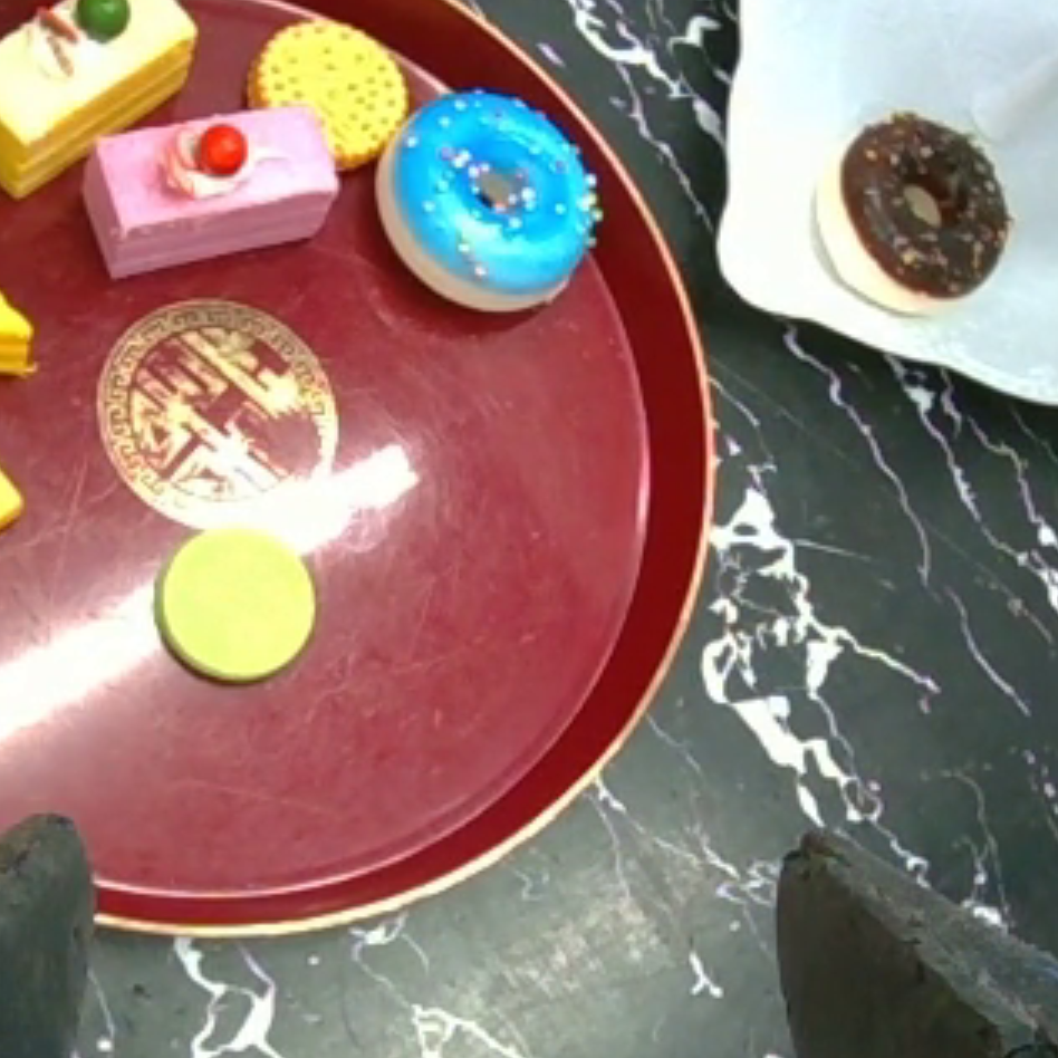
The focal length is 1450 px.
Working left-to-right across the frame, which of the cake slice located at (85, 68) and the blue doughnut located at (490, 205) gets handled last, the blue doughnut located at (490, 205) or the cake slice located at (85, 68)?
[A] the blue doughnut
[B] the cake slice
[A] the blue doughnut
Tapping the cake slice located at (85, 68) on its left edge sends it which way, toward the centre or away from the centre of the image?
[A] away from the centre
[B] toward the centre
[B] toward the centre
